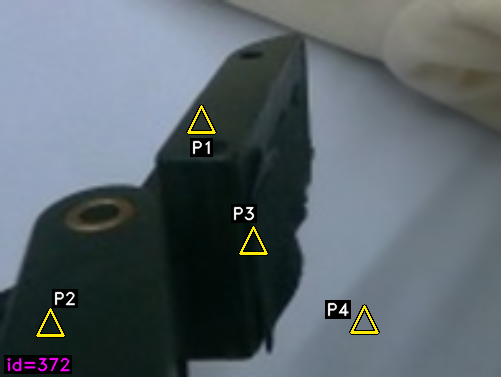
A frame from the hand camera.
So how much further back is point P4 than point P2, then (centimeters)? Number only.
8.3
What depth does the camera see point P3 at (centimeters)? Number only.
8.3
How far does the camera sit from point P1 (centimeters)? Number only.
8.8
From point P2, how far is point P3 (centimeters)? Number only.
2.4
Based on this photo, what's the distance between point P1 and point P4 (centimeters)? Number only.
7.7
